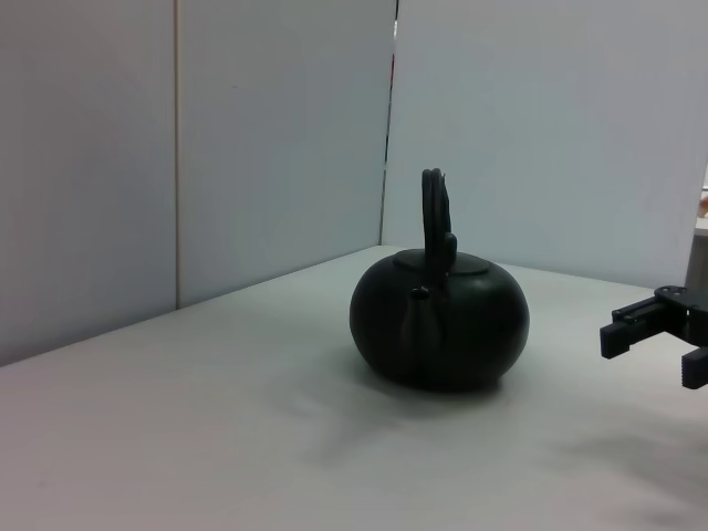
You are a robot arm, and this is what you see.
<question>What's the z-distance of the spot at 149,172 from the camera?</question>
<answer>23.0 inches</answer>
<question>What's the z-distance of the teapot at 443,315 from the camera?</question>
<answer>17.7 inches</answer>
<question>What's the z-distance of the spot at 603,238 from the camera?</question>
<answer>32.7 inches</answer>
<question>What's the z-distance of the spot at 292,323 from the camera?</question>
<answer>24.4 inches</answer>
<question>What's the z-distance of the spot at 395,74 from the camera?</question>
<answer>36.1 inches</answer>
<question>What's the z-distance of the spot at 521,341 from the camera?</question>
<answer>19.1 inches</answer>
